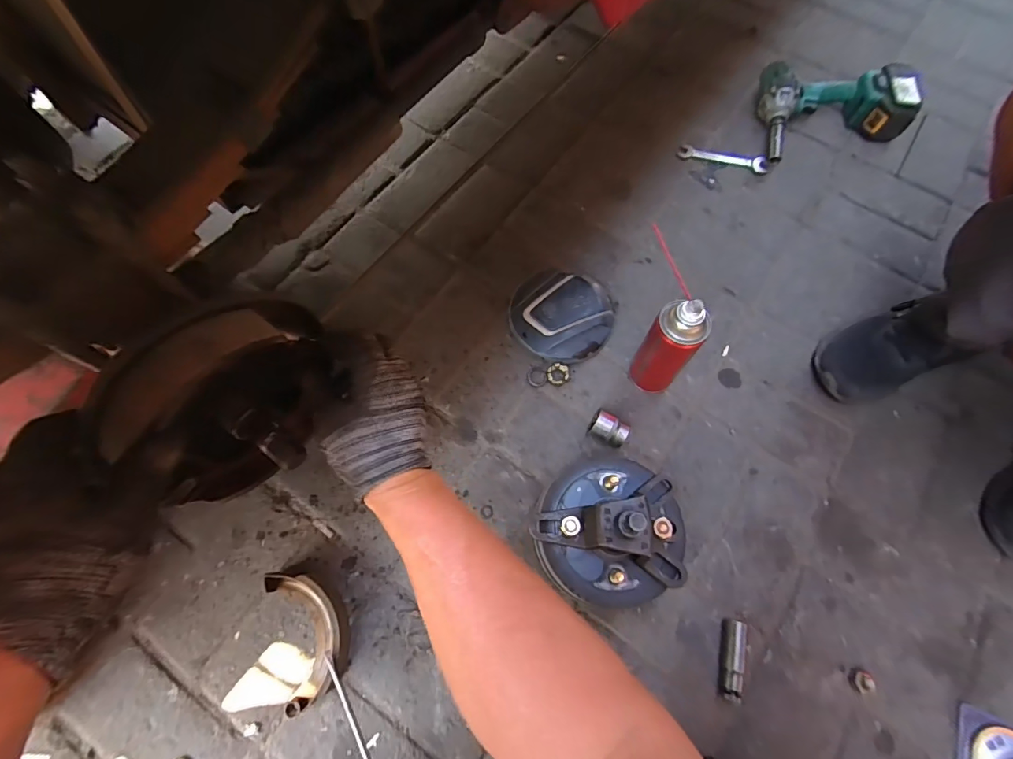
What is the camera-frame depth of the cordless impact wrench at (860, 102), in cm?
78.0
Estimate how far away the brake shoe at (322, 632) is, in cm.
48.1
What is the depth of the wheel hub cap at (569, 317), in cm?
63.8
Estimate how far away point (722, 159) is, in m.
0.770
